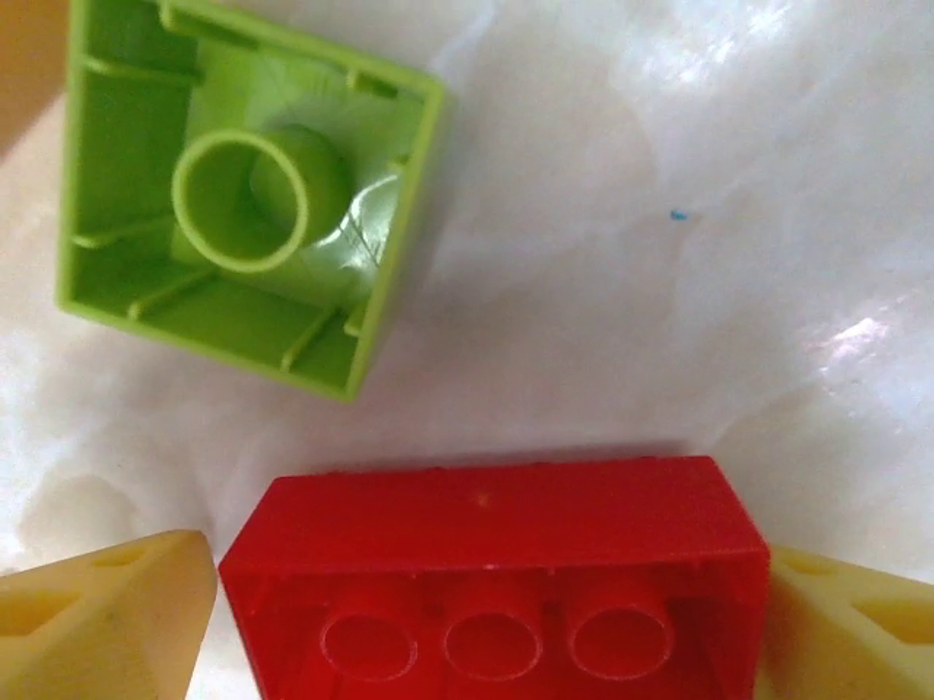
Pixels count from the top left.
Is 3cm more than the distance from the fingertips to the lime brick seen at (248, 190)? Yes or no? No.
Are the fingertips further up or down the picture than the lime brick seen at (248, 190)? The fingertips are further down in the picture.
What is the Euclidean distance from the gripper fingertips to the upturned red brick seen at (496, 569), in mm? The upturned red brick seen at (496, 569) is 31mm away.
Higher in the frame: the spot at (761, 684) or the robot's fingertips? In the frame, the robot's fingertips appear higher than the spot at (761, 684).
